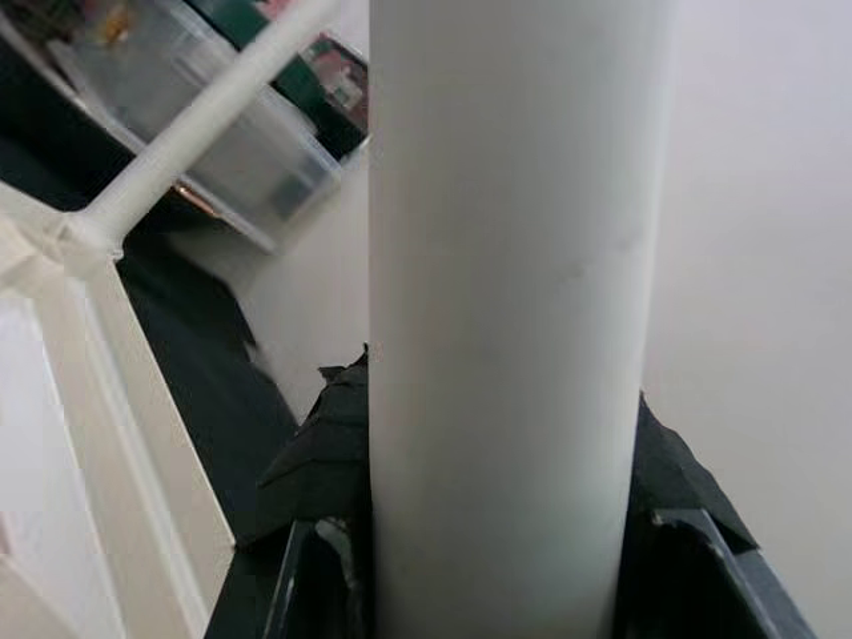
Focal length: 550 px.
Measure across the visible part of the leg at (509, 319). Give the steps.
Physical size: about 3.1 cm
Edges: (370, 318), (647, 320)
Size in pixels = sqrt((647 - 370)^2 + (320 - 318)^2) = 277 px
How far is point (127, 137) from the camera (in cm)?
54.3
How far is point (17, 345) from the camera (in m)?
0.350
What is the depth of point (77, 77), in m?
0.568
